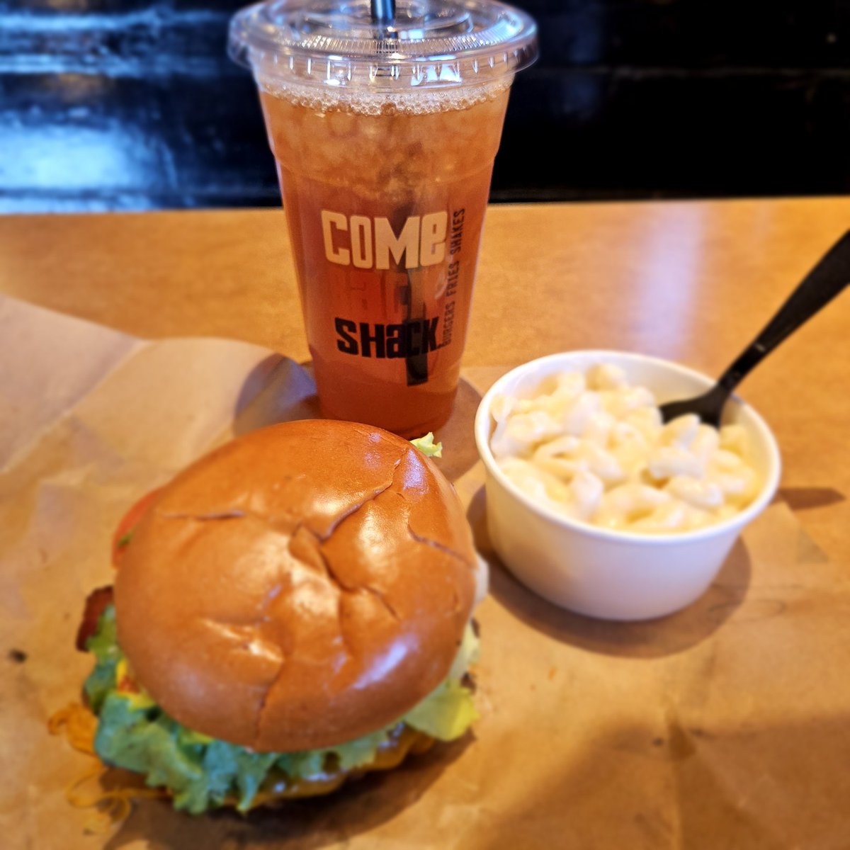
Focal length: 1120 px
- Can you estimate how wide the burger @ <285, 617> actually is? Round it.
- around 12 centimeters
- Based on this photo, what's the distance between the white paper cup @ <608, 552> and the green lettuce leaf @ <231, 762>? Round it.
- around 14 centimeters
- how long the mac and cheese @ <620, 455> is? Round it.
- around 9 centimeters
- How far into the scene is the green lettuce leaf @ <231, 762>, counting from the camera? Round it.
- around 36 centimeters
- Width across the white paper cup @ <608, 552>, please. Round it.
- around 11 centimeters
